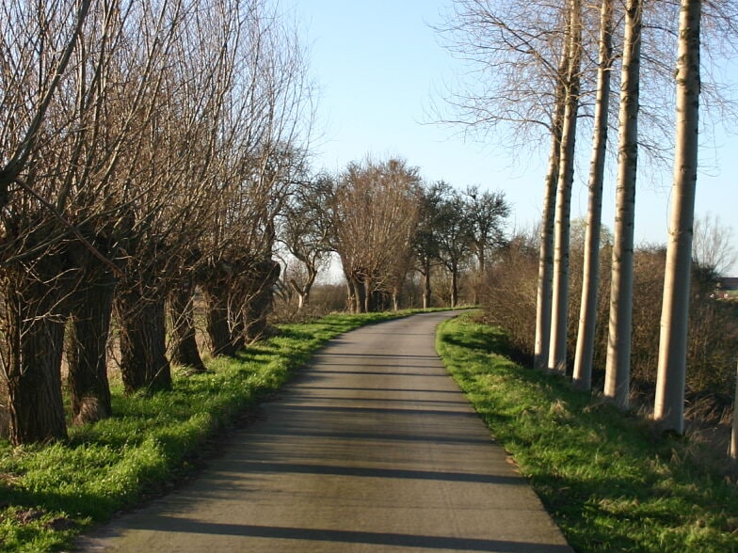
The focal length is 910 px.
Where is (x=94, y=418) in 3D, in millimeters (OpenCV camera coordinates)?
(-3623, 1868, 11925)

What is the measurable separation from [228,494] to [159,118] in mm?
6159

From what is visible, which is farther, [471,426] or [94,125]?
[471,426]

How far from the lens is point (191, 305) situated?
15.8 m

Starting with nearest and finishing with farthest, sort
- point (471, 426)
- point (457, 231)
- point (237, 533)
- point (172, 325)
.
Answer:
point (237, 533)
point (471, 426)
point (172, 325)
point (457, 231)

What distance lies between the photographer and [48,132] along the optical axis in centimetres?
922

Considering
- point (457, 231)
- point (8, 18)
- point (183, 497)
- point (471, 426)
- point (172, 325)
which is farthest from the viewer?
point (457, 231)

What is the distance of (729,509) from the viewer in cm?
757

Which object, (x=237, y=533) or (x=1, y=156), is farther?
(x=1, y=156)

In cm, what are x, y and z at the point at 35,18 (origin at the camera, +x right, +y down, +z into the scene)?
(-340, -263, 907)

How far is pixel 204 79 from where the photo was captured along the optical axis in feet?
44.9

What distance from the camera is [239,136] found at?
613 inches

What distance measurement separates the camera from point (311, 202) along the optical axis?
4136 cm

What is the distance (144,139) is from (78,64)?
150cm

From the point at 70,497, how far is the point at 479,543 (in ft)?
10.8

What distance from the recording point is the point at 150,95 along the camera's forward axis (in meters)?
11.2

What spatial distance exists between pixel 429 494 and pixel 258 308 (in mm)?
16145

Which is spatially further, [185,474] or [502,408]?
[502,408]

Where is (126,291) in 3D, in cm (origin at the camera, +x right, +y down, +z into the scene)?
(-366, 22, 1359)

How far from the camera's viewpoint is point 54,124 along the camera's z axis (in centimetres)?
951

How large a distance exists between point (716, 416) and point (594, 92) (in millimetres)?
8079

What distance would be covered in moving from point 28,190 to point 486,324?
27.2 metres

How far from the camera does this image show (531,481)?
28.0ft
